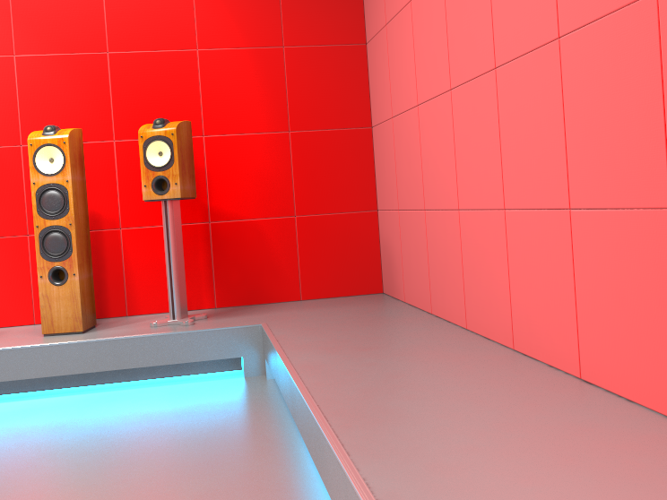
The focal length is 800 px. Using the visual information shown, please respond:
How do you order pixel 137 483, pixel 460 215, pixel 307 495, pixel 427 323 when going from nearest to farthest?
pixel 307 495 → pixel 137 483 → pixel 460 215 → pixel 427 323

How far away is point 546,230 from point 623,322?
1.60ft

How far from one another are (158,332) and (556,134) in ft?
7.32

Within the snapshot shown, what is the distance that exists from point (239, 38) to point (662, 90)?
10.4 feet

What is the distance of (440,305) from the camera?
3.66m

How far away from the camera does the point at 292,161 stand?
4668 mm

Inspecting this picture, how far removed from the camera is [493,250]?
2943 mm

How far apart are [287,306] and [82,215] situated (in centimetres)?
121

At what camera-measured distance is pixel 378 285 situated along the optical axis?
4.79 metres

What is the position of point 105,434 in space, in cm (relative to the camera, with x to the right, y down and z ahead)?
(-86, 70, 306)

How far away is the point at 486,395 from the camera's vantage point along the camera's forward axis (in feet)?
7.33

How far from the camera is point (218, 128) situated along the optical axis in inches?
181

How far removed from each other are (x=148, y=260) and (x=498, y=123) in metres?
2.46

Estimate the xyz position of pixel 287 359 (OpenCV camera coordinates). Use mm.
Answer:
(-169, 402, 2941)

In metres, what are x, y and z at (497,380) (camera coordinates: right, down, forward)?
(0.49, 0.39, 2.41)

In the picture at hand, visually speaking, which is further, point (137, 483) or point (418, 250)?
point (418, 250)

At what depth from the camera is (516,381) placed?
238cm

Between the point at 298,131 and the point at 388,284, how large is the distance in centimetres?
104

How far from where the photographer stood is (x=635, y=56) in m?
1.90

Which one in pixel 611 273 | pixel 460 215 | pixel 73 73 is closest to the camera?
pixel 611 273

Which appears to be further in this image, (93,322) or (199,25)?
(199,25)

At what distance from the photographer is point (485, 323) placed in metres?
3.10
